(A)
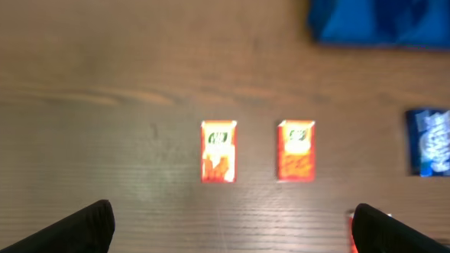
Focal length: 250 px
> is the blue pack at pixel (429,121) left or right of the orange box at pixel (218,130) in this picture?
Right
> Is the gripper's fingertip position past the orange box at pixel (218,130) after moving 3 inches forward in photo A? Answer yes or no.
No
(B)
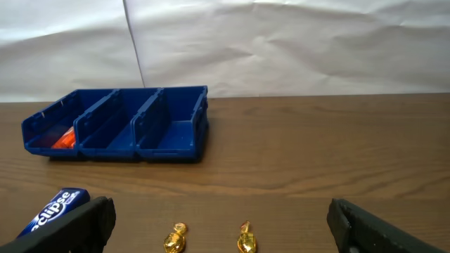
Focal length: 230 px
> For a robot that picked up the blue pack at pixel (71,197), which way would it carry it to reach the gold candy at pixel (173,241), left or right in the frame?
Right
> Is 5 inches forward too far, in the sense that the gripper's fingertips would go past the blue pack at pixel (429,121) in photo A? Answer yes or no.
No
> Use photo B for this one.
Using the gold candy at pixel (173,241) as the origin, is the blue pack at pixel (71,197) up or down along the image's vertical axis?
Up
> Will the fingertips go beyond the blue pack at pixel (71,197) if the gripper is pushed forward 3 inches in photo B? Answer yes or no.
No
